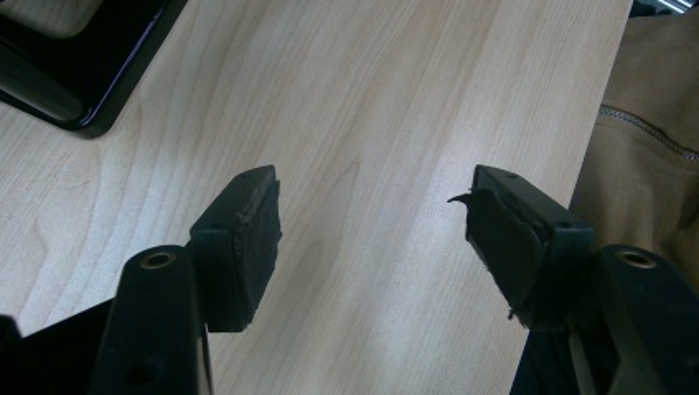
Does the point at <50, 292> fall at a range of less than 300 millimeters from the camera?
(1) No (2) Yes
2
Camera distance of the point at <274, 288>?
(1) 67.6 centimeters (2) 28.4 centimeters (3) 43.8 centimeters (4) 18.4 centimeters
4
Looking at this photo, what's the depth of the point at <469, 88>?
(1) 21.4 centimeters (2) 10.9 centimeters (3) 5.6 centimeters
1
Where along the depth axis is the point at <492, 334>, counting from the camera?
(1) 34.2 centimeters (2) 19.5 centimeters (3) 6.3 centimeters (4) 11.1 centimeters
2
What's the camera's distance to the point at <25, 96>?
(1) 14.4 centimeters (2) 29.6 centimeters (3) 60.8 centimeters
1
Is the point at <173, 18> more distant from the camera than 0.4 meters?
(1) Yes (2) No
2
